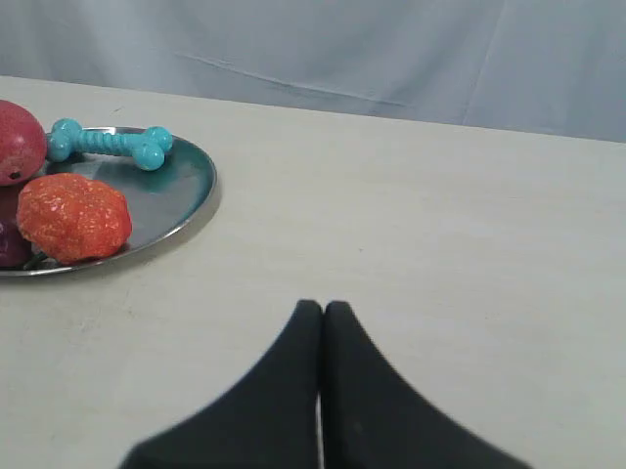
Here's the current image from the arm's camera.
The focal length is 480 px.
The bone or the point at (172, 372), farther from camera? the bone
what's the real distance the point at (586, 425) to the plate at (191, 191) 36.9 cm
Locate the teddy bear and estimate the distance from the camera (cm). teddy bear not found
